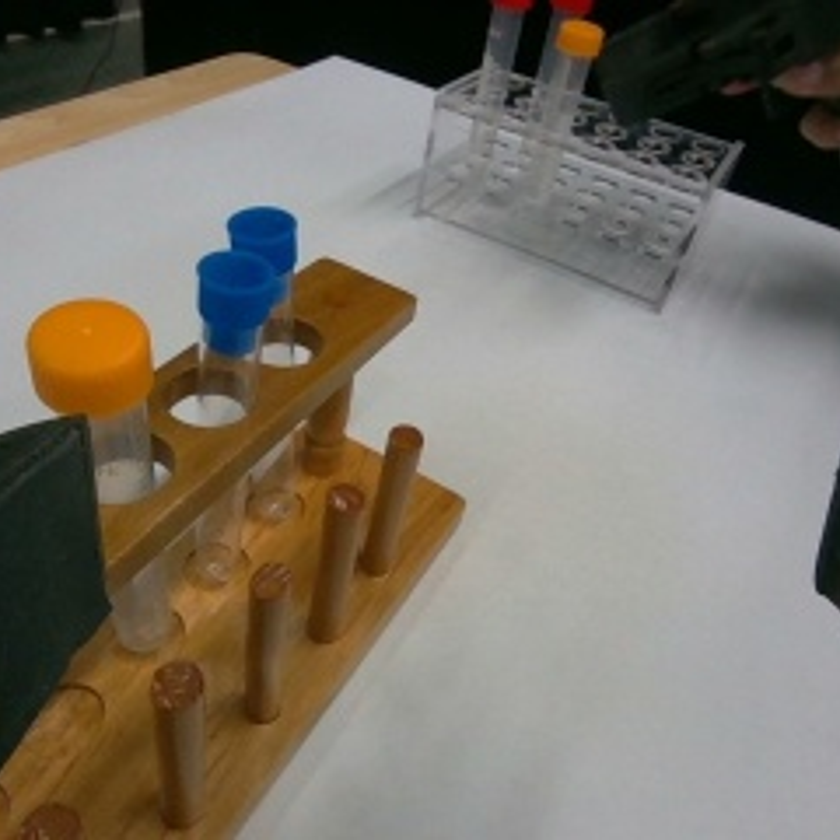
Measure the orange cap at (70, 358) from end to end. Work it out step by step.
Real size ≈ 1.9 cm
Edge pixels: (29, 358), (148, 358)
Size in the image = 148 - 29 = 119 px
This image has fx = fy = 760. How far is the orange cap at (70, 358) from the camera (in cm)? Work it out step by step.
Distance from the camera = focal length · real size / size in the image = 760 · 1.9 / 119 = 12.1 cm
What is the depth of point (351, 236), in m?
0.427
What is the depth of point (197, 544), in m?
0.223
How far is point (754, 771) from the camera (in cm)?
22.3
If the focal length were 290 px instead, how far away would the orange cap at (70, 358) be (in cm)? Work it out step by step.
Distance from the camera = focal length · real size / size in the image = 290 · 1.9 / 119 = 4.6 cm
